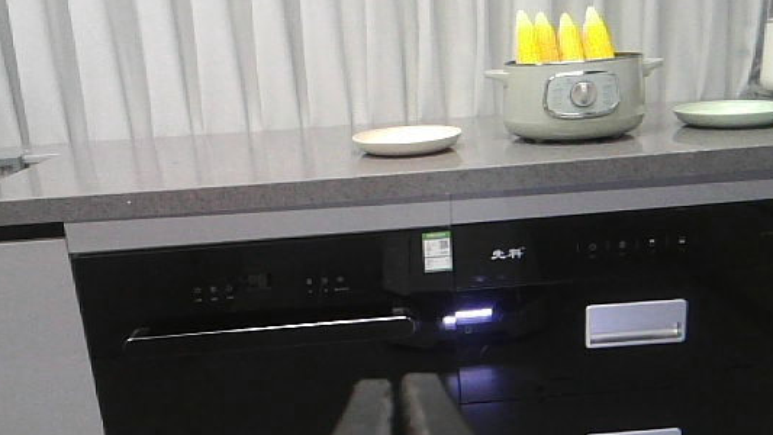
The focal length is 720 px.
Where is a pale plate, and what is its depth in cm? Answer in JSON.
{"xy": [376, 144], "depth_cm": 120.1}
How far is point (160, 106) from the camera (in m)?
1.668
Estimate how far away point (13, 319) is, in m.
1.114
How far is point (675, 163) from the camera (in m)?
1.086
